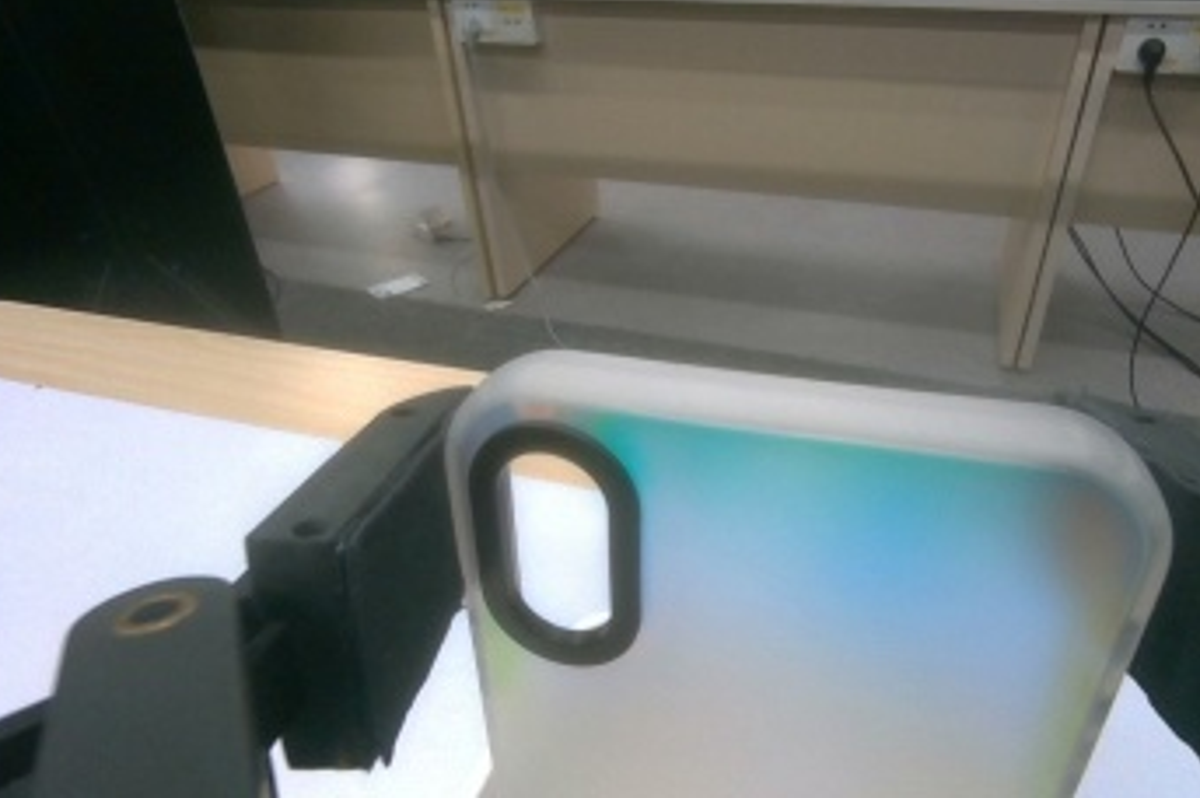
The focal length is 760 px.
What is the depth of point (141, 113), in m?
1.178
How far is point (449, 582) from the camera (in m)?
0.090
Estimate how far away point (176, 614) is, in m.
0.064
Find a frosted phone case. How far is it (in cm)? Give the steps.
Position in the image: (893, 547)
Edges: (467, 575), (1159, 575)
Apparent span = 1159 - 467 = 692 px
Real span ≈ 7.0 cm
Depth = focal length · real span / apparent span = 760 · 7.0 / 692 = 7.7 cm
